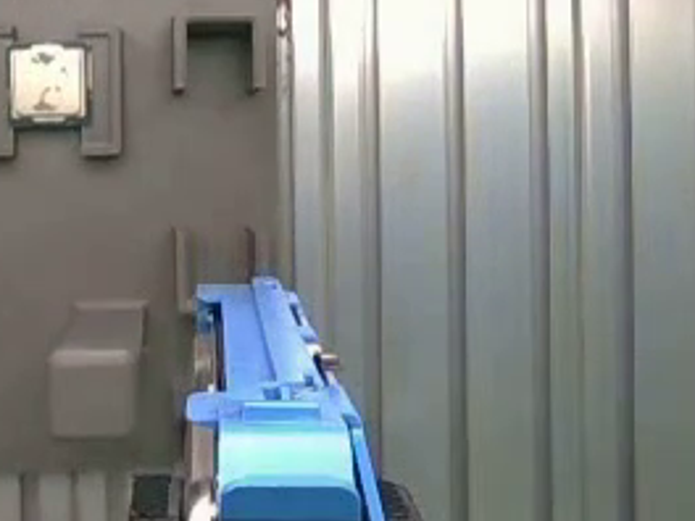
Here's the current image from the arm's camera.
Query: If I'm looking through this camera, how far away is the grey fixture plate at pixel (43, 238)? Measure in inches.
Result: Close to 18.5 inches.
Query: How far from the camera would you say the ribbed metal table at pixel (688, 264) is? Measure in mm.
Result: It's about 491 millimeters away.
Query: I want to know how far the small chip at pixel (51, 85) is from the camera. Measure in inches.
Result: About 18.1 inches from the camera.
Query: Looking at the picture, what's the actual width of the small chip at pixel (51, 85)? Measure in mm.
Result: Looks like 32 millimeters.
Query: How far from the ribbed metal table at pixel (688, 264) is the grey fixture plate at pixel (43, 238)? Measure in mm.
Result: approx 303 millimeters
